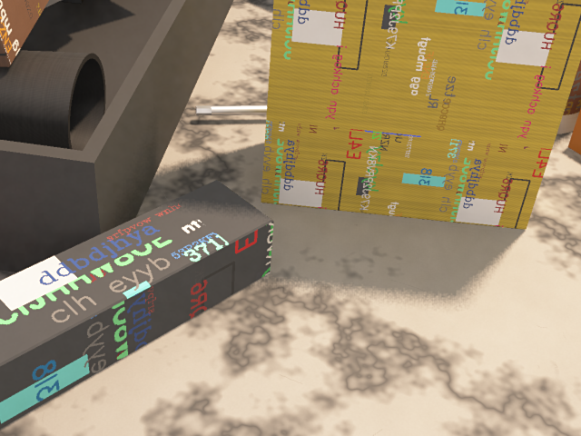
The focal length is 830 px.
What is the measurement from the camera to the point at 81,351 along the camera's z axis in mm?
357

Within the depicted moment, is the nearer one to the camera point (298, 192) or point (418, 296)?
point (418, 296)

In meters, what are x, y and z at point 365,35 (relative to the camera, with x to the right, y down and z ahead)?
(0.037, -0.090, 0.411)

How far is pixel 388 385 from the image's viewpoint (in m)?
0.380

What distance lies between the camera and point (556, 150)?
1.798 ft

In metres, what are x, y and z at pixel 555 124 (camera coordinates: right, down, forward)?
(0.138, -0.049, 0.434)

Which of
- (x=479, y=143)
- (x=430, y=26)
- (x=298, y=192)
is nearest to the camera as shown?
(x=430, y=26)

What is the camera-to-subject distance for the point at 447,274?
443 millimetres

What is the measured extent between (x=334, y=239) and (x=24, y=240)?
0.163 m

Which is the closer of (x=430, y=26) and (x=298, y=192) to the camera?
(x=430, y=26)

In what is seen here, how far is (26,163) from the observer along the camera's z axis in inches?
14.83

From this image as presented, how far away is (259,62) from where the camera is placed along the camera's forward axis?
0.614 m

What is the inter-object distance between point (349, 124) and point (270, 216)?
0.231 ft

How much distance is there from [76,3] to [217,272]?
35.5 centimetres

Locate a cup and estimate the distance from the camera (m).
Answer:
[12,99], 0.449 m

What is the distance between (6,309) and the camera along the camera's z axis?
0.350 metres

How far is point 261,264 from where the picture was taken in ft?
1.390

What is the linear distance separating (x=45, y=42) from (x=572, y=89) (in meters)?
0.372
